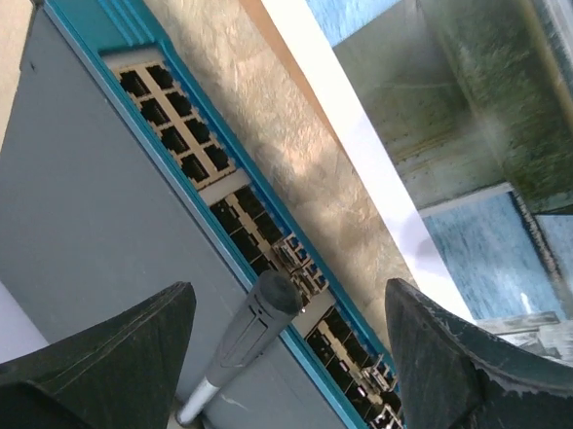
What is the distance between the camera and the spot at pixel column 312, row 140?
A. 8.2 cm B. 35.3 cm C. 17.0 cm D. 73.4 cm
C
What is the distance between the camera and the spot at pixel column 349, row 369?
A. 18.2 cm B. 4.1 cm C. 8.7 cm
A
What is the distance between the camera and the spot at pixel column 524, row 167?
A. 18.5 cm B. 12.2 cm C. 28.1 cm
B
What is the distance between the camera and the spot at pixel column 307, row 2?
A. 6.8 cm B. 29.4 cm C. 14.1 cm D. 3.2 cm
C
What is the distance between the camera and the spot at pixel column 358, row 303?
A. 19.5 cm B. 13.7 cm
A
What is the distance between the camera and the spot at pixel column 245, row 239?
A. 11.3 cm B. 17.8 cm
B
